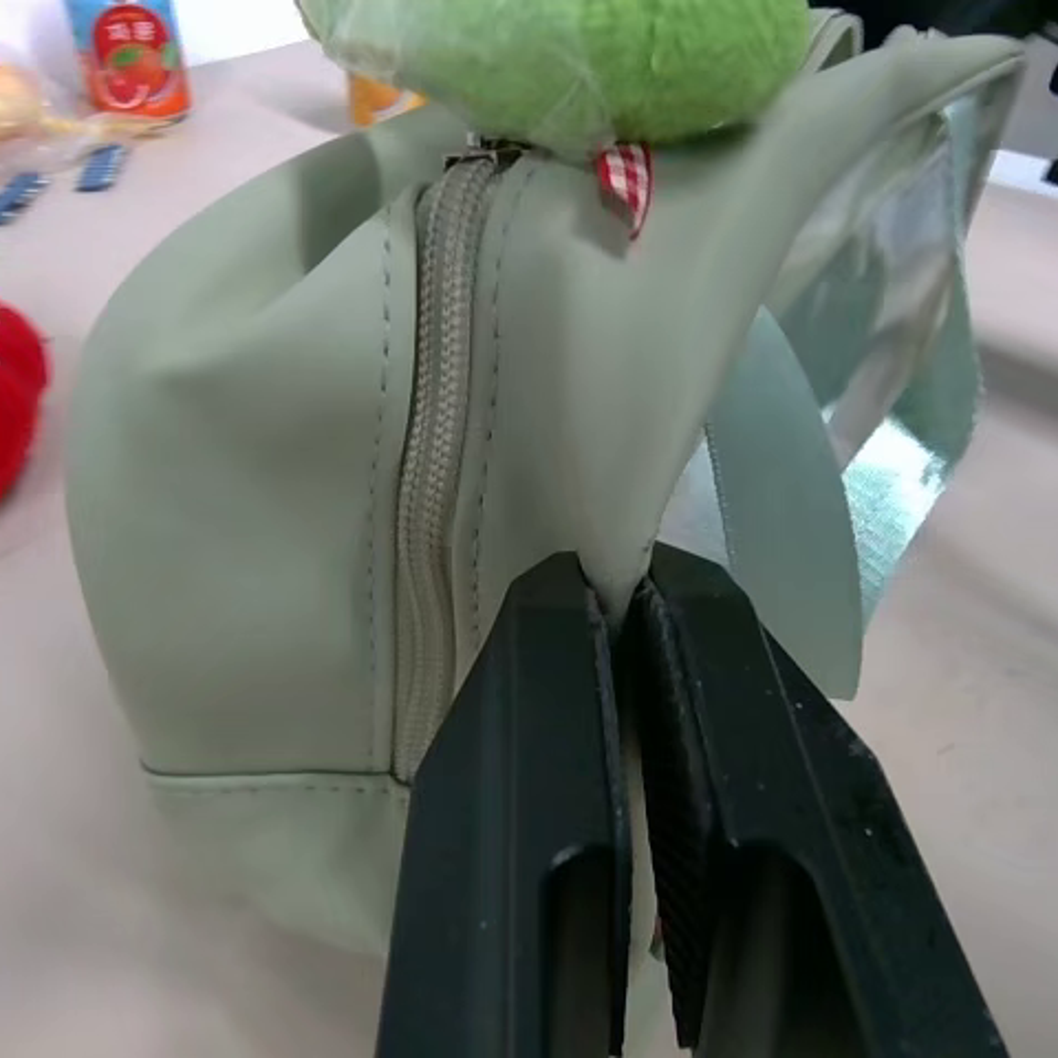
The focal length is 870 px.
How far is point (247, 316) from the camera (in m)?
0.111
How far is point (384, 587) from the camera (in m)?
0.113
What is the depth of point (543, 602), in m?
0.084
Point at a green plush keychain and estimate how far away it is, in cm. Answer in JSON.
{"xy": [558, 76], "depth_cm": 9.7}
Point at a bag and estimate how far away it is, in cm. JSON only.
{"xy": [415, 375], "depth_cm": 10.6}
